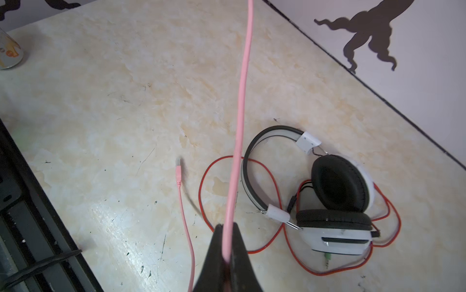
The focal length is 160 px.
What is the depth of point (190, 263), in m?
0.263
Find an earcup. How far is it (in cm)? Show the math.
Pixel: (338, 183)
Opposite edges: (312, 181), (365, 184)
Size in pixels = sqrt((365 - 312)^2 + (184 - 181)^2) = 53 px
True size: about 8.6 cm
Distance = focal length * true size / size in pixels = 160 * 8.6 / 53 = 26.0 cm
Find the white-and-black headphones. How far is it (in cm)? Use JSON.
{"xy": [335, 229], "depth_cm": 22.5}
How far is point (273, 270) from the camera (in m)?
0.276
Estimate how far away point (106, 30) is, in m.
0.401
